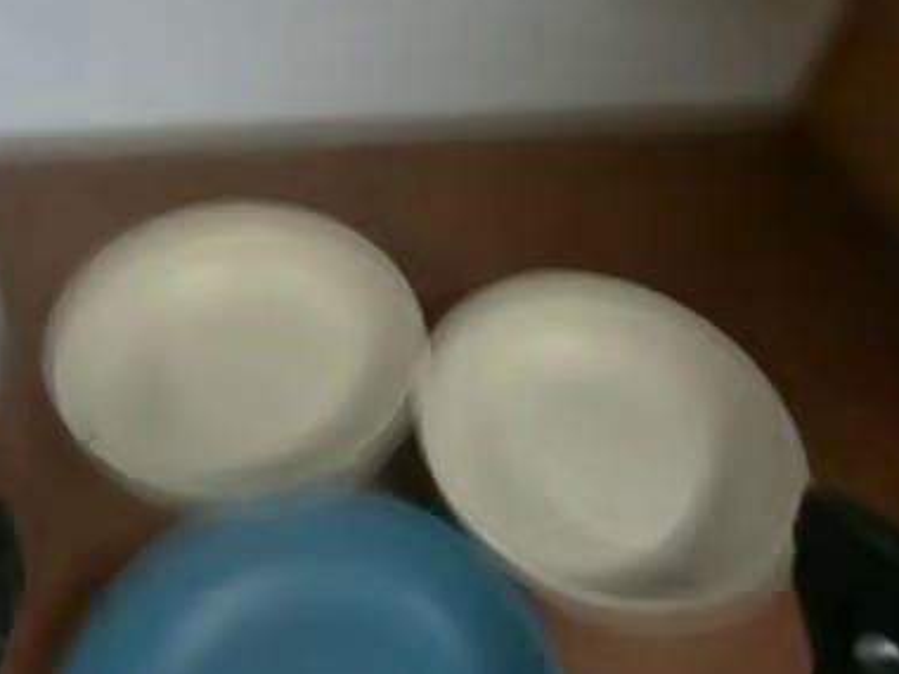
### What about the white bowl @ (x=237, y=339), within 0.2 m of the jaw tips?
No

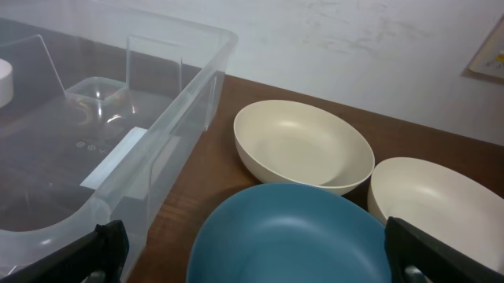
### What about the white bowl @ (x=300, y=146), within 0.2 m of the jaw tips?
No

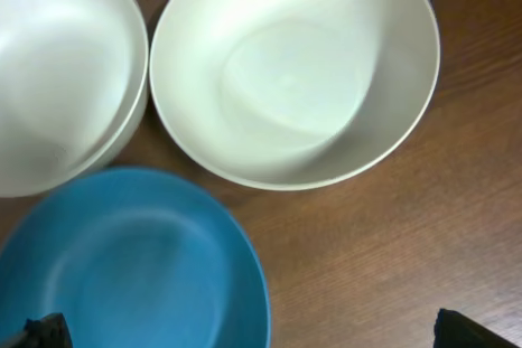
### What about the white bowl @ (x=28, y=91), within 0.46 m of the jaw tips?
Yes

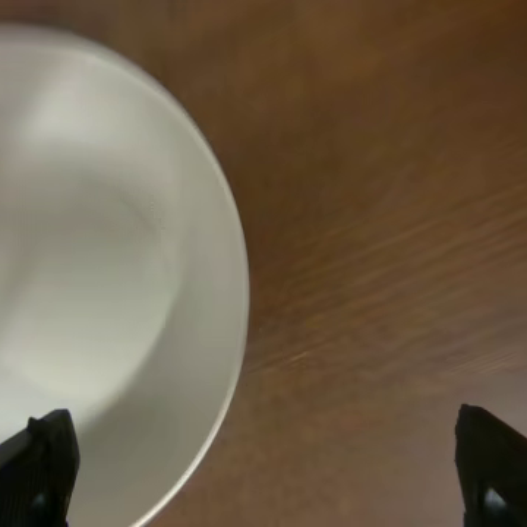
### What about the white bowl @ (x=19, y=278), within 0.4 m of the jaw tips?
Yes

